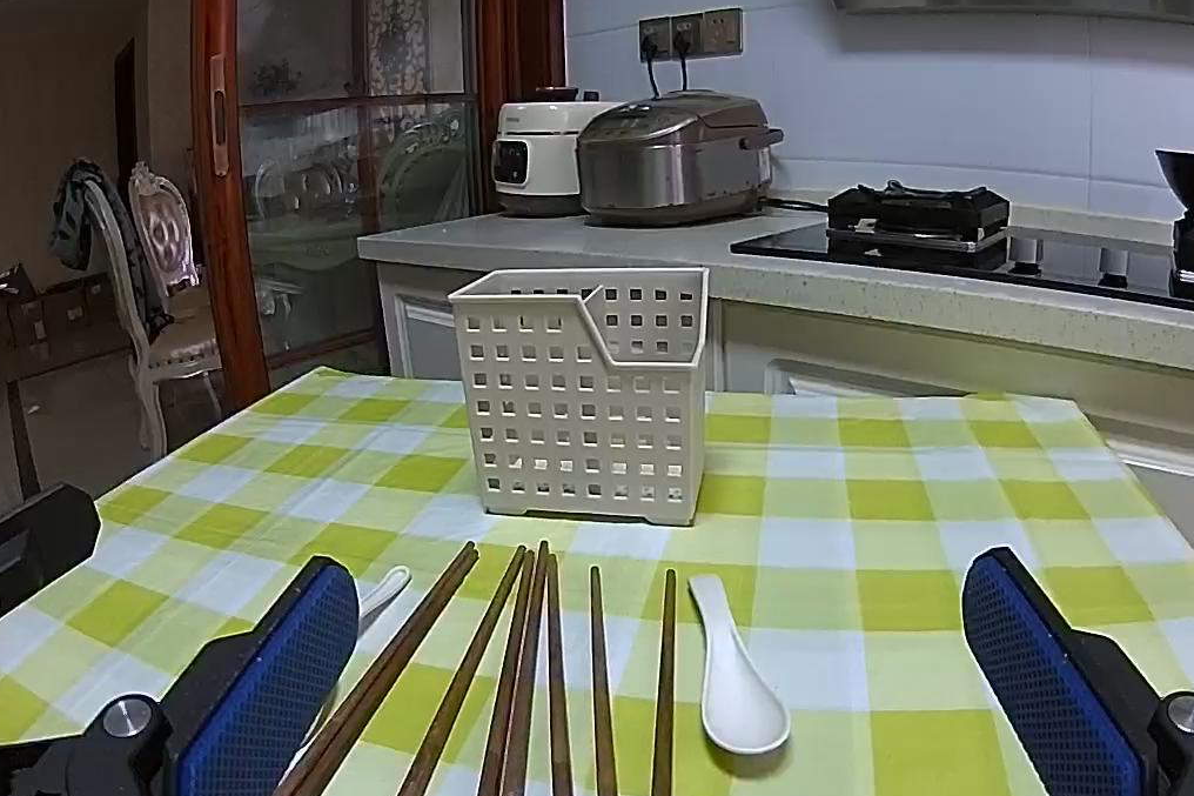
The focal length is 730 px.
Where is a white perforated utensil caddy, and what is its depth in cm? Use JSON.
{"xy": [583, 369], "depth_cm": 42.1}
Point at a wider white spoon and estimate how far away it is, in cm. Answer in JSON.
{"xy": [746, 720], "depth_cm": 27.0}
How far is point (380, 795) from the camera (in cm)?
23.9
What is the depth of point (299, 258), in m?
1.325
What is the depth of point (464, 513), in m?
0.469
